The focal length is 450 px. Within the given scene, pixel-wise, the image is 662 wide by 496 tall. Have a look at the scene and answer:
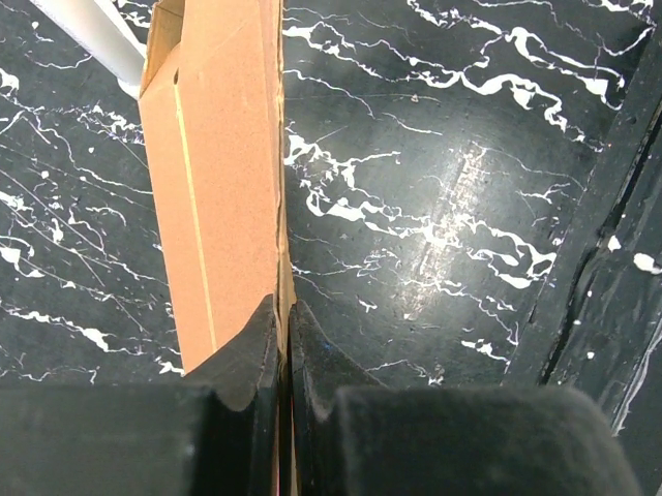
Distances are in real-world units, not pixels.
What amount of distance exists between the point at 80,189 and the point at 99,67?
0.111 meters

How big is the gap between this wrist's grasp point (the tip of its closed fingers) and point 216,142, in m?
0.069

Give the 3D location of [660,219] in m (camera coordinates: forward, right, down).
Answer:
(0.402, 0.279, -0.024)

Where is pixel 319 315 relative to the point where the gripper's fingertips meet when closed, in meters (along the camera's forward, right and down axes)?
(0.243, 0.004, 0.040)

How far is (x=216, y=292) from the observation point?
0.587 feet

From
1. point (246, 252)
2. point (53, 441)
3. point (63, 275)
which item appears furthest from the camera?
point (63, 275)

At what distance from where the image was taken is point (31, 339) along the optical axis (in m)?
0.383

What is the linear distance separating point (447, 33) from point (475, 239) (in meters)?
0.178

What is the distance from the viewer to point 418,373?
1.292 feet

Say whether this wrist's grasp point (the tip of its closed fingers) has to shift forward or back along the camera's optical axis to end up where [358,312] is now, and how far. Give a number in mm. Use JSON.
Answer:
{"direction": "forward", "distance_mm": 244}

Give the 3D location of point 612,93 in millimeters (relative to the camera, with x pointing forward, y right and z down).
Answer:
(397, 237, -131)

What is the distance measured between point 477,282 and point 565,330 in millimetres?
88

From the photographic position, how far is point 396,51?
15.42 inches

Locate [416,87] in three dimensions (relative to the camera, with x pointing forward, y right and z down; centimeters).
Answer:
(39.2, 7.2, -13.8)

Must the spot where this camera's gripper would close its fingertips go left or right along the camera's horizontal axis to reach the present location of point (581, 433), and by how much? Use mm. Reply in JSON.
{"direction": "right", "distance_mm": 33}

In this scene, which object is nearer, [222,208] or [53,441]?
[53,441]

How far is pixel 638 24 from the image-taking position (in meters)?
0.398

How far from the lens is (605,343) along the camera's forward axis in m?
0.401

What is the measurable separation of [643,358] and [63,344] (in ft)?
1.668

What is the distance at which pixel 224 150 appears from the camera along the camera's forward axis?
162mm

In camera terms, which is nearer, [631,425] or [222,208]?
[222,208]

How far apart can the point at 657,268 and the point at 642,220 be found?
0.042m

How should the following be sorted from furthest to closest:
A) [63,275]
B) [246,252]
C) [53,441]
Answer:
[63,275]
[246,252]
[53,441]

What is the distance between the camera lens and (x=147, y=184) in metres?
0.386

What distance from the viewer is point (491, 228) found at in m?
0.395

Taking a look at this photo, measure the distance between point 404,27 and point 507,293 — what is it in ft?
0.807
